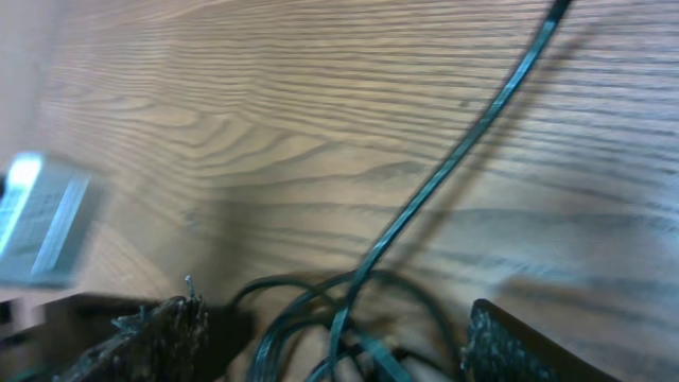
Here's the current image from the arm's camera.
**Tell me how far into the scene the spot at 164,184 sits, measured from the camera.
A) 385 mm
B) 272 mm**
B)

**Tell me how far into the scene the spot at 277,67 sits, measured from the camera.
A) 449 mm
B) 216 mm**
B)

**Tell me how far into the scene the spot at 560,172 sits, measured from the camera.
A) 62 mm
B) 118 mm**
B)

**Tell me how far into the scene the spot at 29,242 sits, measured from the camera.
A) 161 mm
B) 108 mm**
B)

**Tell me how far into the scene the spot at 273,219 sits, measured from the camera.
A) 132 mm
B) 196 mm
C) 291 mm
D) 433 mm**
B)

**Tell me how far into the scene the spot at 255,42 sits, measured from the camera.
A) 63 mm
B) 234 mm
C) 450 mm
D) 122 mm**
B)

